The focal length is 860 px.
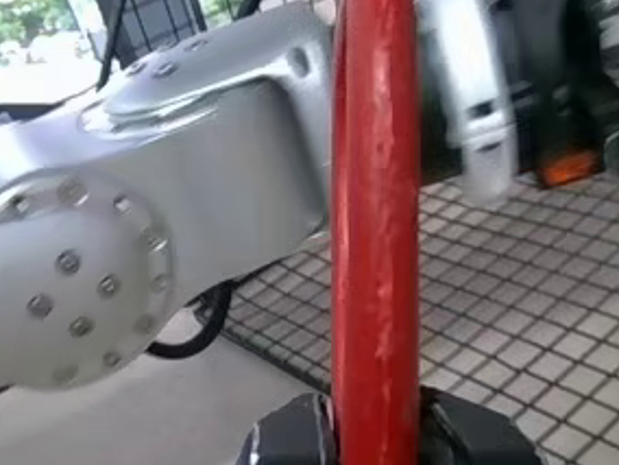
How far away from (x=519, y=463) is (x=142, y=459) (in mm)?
227

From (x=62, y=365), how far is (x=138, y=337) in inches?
0.76

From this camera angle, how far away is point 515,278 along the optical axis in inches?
12.31

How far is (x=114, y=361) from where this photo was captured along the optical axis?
20.8cm

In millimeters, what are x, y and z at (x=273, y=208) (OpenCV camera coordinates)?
(-9, -6, 214)

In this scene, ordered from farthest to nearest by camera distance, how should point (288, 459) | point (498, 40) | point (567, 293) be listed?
1. point (567, 293)
2. point (498, 40)
3. point (288, 459)

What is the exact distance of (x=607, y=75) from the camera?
194 mm

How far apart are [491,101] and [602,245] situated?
0.149 m

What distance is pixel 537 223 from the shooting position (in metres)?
0.339

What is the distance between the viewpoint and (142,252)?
19.7 cm

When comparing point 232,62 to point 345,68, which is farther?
point 232,62

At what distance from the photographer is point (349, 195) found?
0.071m

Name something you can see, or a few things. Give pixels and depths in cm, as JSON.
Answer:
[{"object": "red bottle opener", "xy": [375, 256], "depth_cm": 6.8}]

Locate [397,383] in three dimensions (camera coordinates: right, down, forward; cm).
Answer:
(0.7, 1.2, 6.6)

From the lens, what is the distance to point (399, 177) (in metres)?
0.071

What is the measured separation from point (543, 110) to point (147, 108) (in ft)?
0.295

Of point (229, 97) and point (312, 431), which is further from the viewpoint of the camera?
point (229, 97)

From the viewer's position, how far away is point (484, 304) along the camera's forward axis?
305 mm
